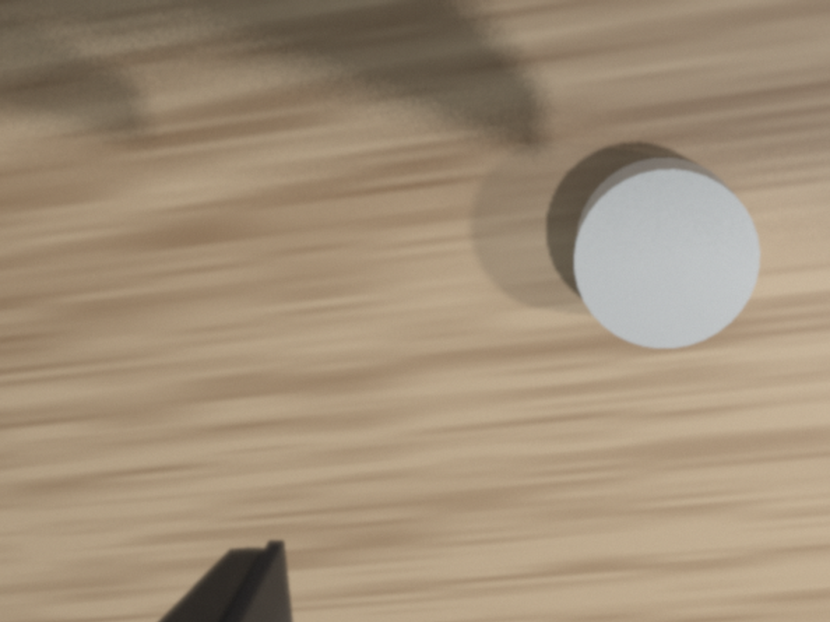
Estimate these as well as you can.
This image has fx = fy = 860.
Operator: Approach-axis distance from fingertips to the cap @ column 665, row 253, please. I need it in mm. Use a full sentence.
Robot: For the fingertips to be even with the cap @ column 665, row 253, the arm must advance 114 mm.
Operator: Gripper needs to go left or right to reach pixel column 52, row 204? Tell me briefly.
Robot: Pixel column 52, row 204 lies to the gripper's left.
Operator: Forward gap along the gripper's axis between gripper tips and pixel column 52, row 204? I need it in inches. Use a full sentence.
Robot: Depth-wise, along the approach, pixel column 52, row 204 lies in front of the fingers by 5.4 in.
